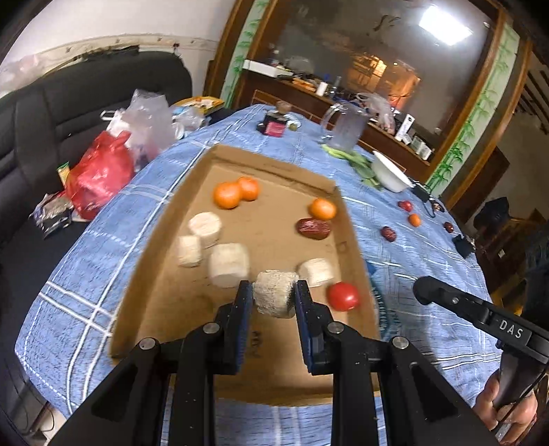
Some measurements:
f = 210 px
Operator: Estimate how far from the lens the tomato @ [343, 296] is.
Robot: approx. 19.4 cm
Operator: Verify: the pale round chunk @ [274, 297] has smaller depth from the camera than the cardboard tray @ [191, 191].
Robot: yep
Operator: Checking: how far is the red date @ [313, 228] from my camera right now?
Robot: approx. 26.0 cm
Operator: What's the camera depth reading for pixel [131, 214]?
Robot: approx. 18.8 cm
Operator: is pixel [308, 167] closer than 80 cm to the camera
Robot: yep
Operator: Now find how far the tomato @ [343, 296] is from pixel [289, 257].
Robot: approx. 7.3 cm
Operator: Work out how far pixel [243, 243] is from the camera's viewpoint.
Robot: approx. 22.5 cm
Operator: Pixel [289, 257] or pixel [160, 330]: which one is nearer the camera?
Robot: pixel [160, 330]
